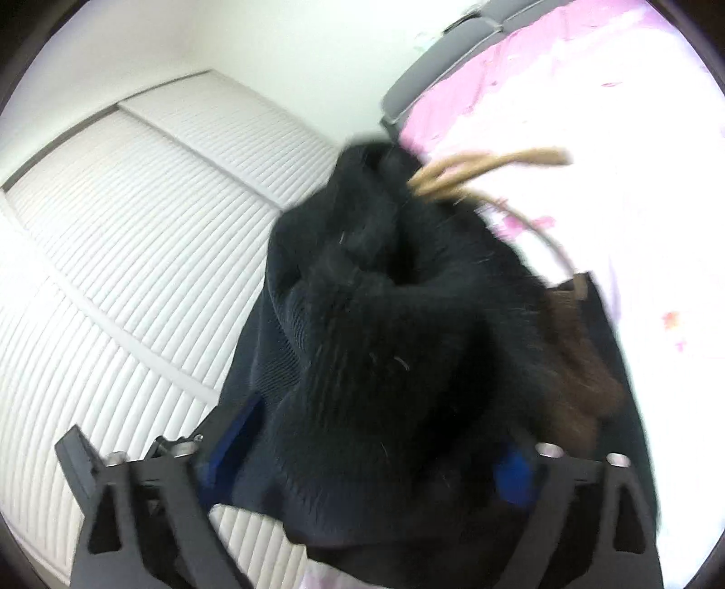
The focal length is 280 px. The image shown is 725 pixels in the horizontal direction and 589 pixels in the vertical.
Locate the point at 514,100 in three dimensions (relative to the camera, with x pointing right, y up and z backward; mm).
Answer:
(446, 633, -567)

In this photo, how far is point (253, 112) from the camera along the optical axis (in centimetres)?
139.6

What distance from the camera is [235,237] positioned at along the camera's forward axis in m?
1.03

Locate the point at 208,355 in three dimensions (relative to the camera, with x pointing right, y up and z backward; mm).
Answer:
(-507, -143, -790)

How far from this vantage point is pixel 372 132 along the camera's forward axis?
5.237 feet

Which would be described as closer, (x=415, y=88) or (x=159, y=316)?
(x=159, y=316)

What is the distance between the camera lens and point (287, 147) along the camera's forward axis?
1.45 metres

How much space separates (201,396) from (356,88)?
1.87 metres

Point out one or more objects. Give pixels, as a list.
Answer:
- pants (362, 340)

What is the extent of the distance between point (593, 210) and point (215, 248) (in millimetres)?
1124

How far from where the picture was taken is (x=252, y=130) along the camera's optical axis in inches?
52.05

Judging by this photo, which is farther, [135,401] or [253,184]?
[253,184]

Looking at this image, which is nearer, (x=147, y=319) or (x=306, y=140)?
(x=147, y=319)

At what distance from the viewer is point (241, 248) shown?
40.34 inches

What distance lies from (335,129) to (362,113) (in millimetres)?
232

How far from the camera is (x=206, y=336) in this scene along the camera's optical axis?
812 millimetres

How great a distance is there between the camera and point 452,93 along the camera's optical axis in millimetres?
815

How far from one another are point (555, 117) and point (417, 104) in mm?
853
